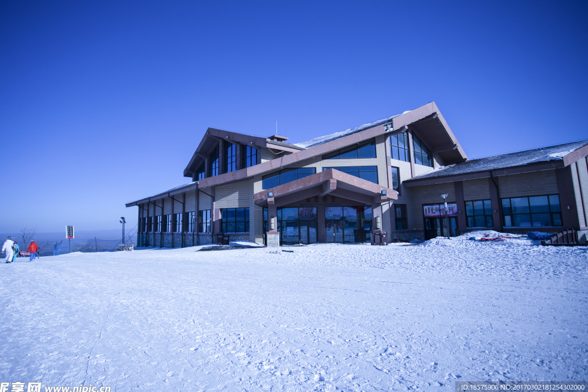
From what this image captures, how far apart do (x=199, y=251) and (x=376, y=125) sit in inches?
621

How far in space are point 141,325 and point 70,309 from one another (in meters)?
2.14

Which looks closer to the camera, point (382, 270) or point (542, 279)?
point (542, 279)

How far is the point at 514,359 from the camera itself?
3573 millimetres

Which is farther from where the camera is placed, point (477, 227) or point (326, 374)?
point (477, 227)

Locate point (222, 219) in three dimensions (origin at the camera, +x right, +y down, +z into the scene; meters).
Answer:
(-5.58, 1.87, 24.87)

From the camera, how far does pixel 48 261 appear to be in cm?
1704

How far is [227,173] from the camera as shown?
23520 millimetres

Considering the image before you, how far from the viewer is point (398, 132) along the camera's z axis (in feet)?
80.6

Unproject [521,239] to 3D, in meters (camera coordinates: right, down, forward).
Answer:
(11.16, 2.14, 15.79)

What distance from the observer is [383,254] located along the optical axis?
46.9ft

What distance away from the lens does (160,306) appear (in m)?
6.04

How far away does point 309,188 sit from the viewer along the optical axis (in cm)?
2090

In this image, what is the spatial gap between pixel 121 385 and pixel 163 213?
34245mm

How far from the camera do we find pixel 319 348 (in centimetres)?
402

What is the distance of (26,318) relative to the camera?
551 centimetres

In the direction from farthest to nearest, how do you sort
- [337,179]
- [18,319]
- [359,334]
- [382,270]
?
1. [337,179]
2. [382,270]
3. [18,319]
4. [359,334]

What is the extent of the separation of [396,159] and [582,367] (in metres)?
23.2

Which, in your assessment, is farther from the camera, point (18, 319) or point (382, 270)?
point (382, 270)

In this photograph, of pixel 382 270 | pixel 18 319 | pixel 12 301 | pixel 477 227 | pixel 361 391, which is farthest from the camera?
pixel 477 227

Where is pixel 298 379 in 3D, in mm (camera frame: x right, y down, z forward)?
(42, 1885, 3291)

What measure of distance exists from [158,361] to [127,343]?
847 millimetres

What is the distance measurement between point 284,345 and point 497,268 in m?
8.26
